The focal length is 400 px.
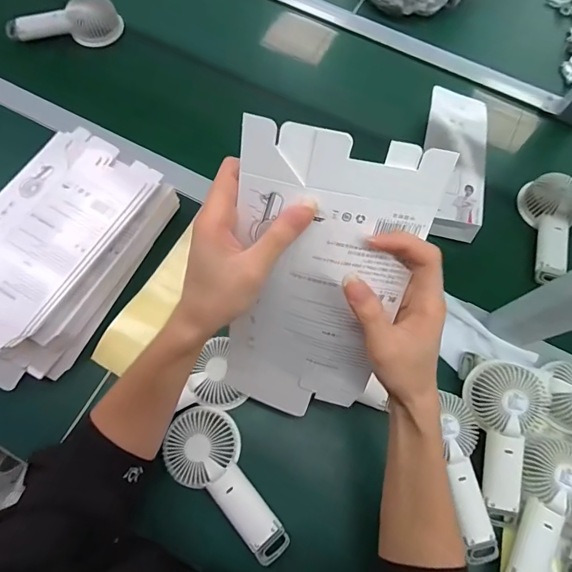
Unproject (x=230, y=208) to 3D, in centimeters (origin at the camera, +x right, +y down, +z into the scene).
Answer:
(-3.8, -5.4, 27.5)

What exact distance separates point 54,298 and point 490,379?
0.520 m

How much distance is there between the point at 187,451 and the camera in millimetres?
439

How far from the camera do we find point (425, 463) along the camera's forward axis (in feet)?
1.123

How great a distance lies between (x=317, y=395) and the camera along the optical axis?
39.7cm

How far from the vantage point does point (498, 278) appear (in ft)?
1.860

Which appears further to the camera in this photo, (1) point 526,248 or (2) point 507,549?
(1) point 526,248

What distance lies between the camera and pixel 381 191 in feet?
0.878

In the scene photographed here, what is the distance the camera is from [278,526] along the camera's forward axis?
17.06 inches

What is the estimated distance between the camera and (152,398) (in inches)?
14.16

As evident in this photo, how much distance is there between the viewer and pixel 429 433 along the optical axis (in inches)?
13.16

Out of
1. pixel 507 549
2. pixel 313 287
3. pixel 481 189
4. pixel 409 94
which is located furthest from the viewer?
pixel 409 94

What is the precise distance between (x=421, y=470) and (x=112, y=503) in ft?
0.918

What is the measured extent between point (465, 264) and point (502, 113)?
30.4 cm

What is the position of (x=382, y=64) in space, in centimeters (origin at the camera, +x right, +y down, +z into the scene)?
(17.7, -40.3, 72.6)

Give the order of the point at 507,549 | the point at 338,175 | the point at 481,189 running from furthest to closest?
the point at 481,189, the point at 507,549, the point at 338,175

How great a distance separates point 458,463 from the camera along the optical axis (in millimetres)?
453

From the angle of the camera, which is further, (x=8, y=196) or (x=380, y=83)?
(x=380, y=83)

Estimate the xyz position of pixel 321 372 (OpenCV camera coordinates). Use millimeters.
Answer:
(34, 81, 376)

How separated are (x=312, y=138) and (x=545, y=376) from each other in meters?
0.436

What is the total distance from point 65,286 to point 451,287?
499 mm

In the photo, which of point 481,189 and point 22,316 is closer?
point 22,316

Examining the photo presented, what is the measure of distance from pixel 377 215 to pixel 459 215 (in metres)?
0.328
